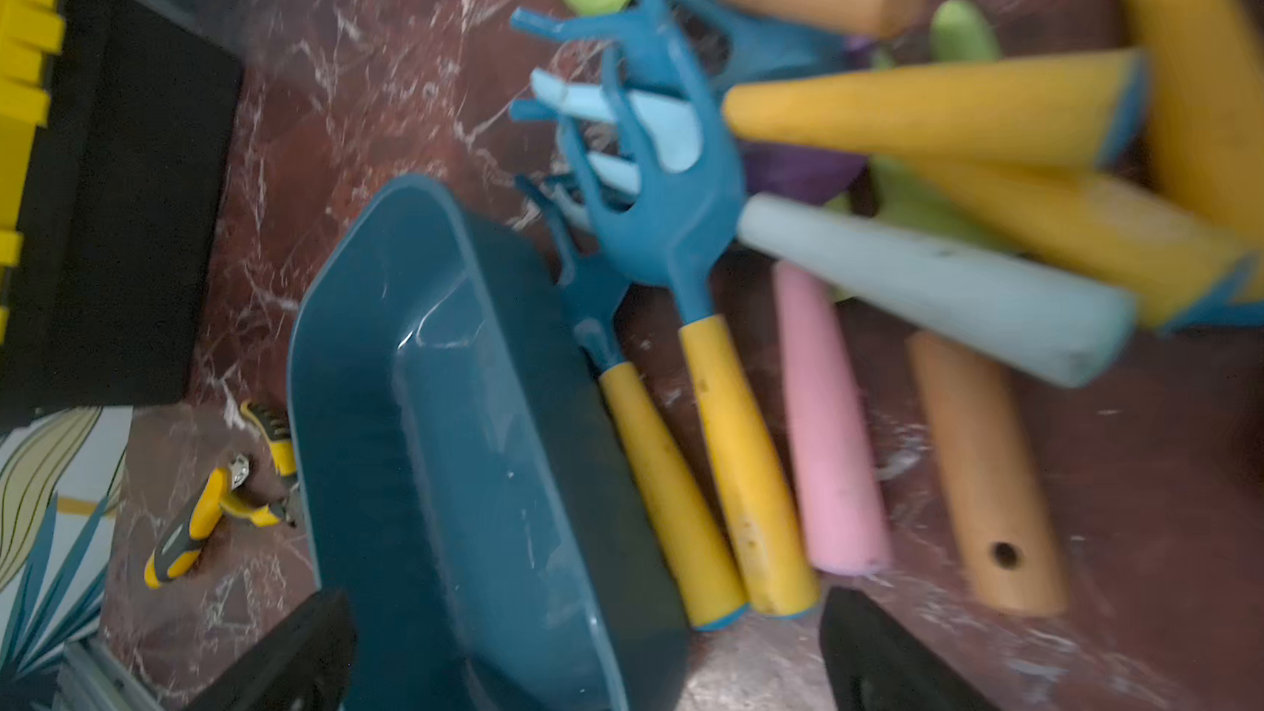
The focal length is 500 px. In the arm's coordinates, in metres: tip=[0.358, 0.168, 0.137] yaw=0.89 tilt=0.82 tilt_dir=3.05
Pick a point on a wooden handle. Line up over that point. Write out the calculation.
Wooden handle: at (998, 508)
Spot straight below the gripper: (732, 527)
Gap right in the image ≈ 0.079 m
Gap up in the image ≈ 0.012 m
Image right, in the arm's axes = (cos(yaw), sin(yaw)) = (cos(0.89), sin(0.89)) = (0.629, 0.777)
Image up, in the arm's axes = (-sin(yaw), cos(yaw)) = (-0.777, 0.629)
Move = gap right · image right + gap up · image up = 0.079 · (0.629, 0.777) + 0.012 · (-0.777, 0.629) = (0.040, 0.069) m
Target = tip + move = (0.358, 0.168) + (0.040, 0.069) = (0.398, 0.237) m
Length of the move = √(0.040² + 0.069²) = 0.080 m
Lined up to begin with (within 0.02 m)? 0.080 ≥ 0.02, so no
